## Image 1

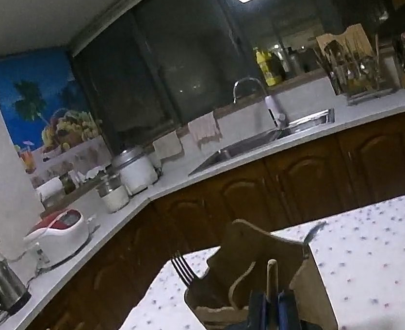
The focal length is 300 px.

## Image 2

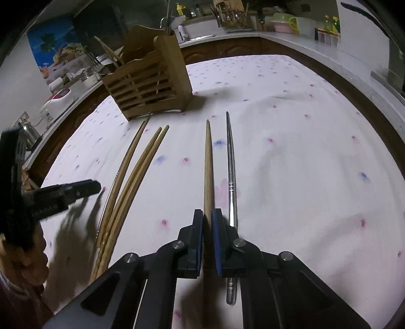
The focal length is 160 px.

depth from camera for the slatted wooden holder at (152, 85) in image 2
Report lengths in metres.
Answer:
The slatted wooden holder at (152, 85) in image 2 lies at roughly 0.22m from the camera.
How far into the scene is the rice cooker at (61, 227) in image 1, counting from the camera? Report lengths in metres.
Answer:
From where the picture was taken, the rice cooker at (61, 227) in image 1 is about 1.25m away.
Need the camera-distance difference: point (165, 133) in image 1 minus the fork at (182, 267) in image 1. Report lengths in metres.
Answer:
Along the optical axis, point (165, 133) in image 1 lies beyond the fork at (182, 267) in image 1 by 1.91m.
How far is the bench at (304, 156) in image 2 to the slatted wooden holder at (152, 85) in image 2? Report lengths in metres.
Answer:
From the bench at (304, 156) in image 2 to the slatted wooden holder at (152, 85) in image 2 it is 0.24m.
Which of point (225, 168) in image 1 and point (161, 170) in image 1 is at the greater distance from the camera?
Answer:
Of the pair point (225, 168) in image 1 and point (161, 170) in image 1, the one farther out is point (161, 170) in image 1.
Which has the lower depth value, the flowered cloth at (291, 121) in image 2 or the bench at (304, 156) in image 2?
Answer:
Looking at the flowered cloth at (291, 121) in image 2 and the bench at (304, 156) in image 2, what sits nearer the lens is the bench.
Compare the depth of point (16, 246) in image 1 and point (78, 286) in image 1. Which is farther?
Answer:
Comparing point (16, 246) in image 1 with point (78, 286) in image 1, the object at greater depth is point (16, 246) in image 1.
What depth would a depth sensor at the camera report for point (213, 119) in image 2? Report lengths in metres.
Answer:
The z-distance from the camera to point (213, 119) in image 2 is 0.21m.
